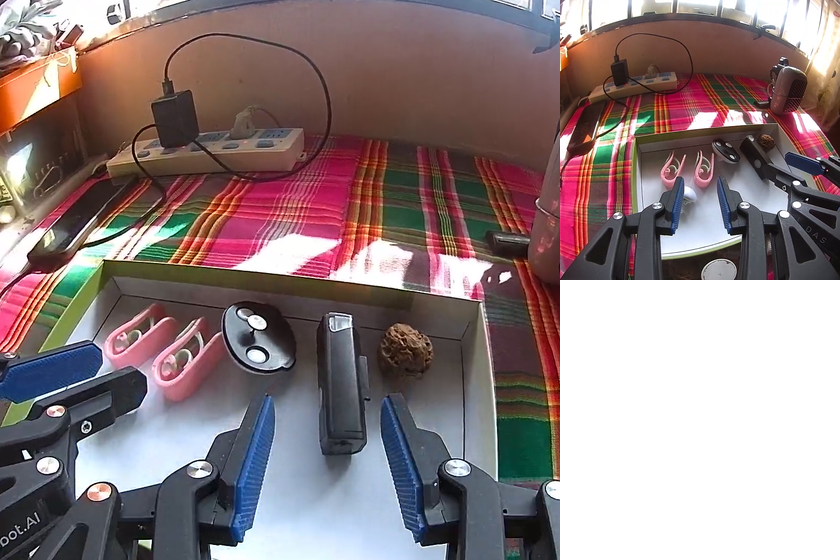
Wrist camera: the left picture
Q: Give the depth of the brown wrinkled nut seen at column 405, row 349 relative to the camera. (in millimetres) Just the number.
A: 151
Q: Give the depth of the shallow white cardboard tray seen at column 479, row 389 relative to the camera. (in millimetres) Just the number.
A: 135
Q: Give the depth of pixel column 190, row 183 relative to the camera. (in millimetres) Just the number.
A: 367
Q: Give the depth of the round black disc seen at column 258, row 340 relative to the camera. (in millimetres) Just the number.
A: 176
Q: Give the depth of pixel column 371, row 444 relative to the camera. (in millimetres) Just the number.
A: 145
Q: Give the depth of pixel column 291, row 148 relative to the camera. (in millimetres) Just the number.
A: 350
